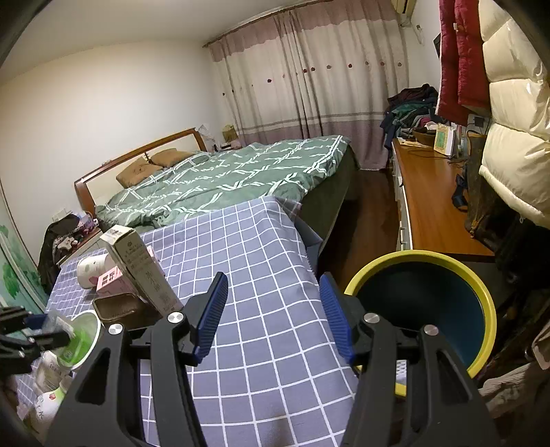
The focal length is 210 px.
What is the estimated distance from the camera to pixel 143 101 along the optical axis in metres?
2.024

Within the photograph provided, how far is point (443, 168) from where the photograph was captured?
33.65 inches

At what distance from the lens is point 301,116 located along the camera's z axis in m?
2.682

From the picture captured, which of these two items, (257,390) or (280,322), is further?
(280,322)

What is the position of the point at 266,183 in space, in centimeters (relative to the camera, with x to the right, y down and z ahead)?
(-3.4, -21.0, 105.6)

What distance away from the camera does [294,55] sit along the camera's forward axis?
7.215ft

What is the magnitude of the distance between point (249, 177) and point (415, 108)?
171.7cm

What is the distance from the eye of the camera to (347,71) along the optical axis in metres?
2.056

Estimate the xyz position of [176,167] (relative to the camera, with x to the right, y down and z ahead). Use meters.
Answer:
(-1.086, -0.653, 2.155)

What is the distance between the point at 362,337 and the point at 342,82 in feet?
9.714

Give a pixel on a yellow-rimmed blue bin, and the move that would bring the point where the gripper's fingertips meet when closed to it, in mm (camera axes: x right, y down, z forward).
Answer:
(423, 306), offset (272, 111, 161)

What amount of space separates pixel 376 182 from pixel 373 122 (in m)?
0.795

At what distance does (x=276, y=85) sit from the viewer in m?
2.565

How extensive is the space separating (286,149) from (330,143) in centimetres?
39.5

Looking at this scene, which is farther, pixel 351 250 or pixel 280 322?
pixel 351 250

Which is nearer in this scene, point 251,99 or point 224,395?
point 224,395

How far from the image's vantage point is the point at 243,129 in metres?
3.159

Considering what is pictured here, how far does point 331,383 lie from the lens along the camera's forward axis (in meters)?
0.130
